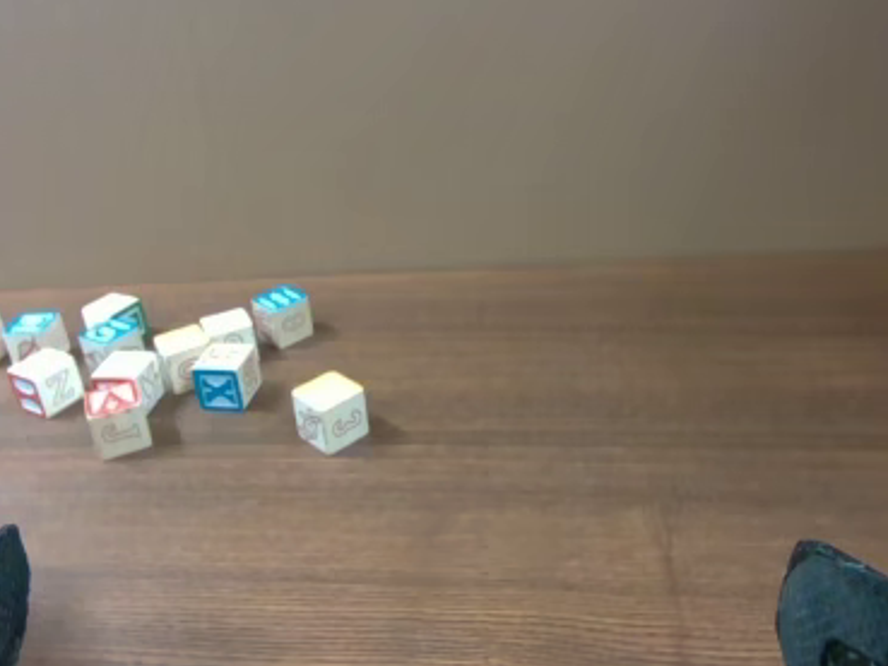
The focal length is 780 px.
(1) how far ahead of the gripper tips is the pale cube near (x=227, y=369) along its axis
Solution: Approximately 324 millimetres.
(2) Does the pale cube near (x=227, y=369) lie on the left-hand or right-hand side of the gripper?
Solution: Left.
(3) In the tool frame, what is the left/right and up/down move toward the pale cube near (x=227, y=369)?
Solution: Left 106 millimetres / down 161 millimetres.
